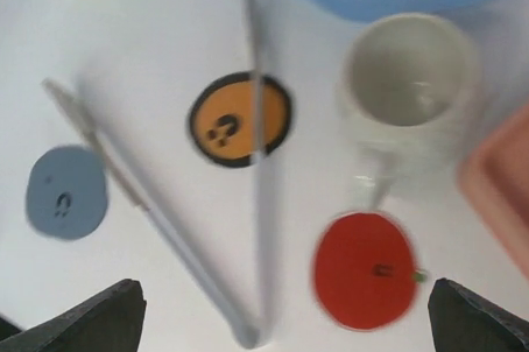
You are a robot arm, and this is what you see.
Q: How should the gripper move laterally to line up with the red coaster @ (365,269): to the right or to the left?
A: right
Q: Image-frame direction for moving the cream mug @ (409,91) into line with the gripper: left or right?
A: left
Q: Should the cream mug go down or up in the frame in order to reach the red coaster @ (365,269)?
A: down
